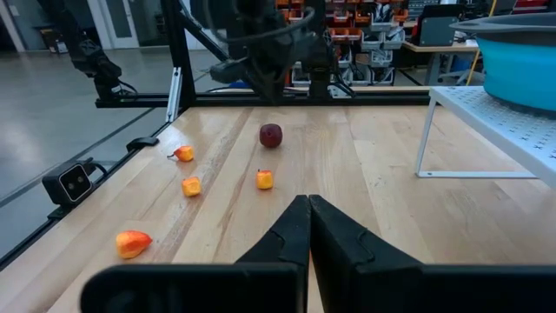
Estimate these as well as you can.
(1) Which would be the incorrect pick if the instruction was 'take the one on the right in this view', the elongated red-yellow fruit at 134,240 or the dark red ball? Format: JSON
Solution: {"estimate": "the elongated red-yellow fruit"}
(2) If the dark red ball rolls and bumps the elongated red-yellow fruit at 134,240, does the elongated red-yellow fruit at 134,240 get pushed left or right as the camera sees it? Format: JSON
Solution: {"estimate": "left"}
(3) Which of the dark red ball or the elongated red-yellow fruit at 134,240 would a ball rolled straight from the camera at constant speed take longer to hit, if aimed at each in turn? Format: JSON
Solution: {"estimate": "the dark red ball"}
